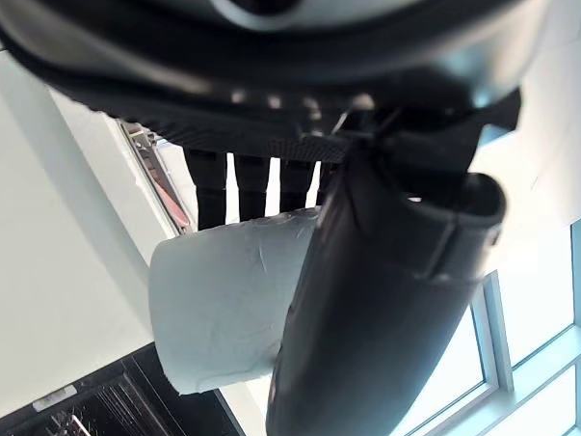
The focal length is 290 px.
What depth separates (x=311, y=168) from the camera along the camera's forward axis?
0.408 feet

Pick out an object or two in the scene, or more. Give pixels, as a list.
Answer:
- cup (224, 316)

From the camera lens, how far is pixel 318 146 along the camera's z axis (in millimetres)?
69

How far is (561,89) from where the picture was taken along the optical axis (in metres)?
1.006

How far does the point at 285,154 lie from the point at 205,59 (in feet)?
0.136

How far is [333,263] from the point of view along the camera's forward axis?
5.5 centimetres

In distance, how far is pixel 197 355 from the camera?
9.0 centimetres

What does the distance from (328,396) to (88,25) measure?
0.257 feet

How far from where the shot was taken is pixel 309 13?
41 millimetres

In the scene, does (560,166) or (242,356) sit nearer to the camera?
(242,356)

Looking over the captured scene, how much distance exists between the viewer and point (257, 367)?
0.295ft

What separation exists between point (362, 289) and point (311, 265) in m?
0.013

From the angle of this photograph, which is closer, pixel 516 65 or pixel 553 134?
pixel 516 65

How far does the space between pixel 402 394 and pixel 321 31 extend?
6.7cm

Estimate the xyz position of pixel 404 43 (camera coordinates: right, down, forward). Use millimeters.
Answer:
(17, -26, 43)

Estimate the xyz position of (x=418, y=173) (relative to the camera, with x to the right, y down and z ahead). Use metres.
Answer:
(0.022, -0.008, 0.049)

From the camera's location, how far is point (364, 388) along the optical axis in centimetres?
5.9

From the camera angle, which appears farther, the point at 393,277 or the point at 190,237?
the point at 190,237
